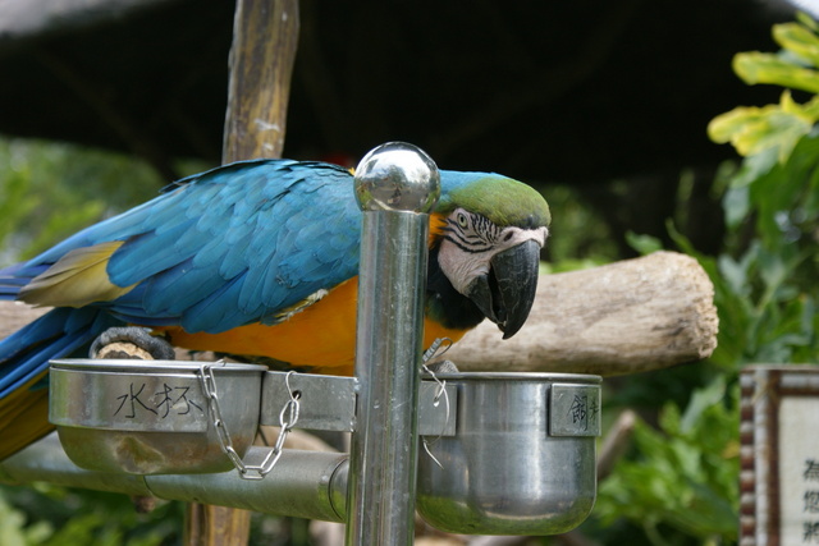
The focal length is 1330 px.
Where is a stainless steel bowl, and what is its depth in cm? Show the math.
Location: (151, 413)
Edges: (49, 411), (256, 416)
Size in the image = sqrt((256 - 49)^2 + (416 - 411)^2) = 207 px
Physical size: about 13.5 cm
Distance from the camera = focal length * physical size / size in the image = 1330 * 13.5 / 207 = 86.7 cm
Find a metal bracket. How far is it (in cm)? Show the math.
Location: (342, 403)
Edges: (262, 395), (454, 413)
Size in the image = sqrt((454 - 262)^2 + (413 - 395)^2) = 193 px
Physical size: about 12.6 cm
Distance from the camera = focal length * physical size / size in the image = 1330 * 12.6 / 193 = 86.8 cm
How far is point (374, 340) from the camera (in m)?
0.839
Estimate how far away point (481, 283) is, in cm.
121.3
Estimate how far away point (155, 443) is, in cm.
86.6
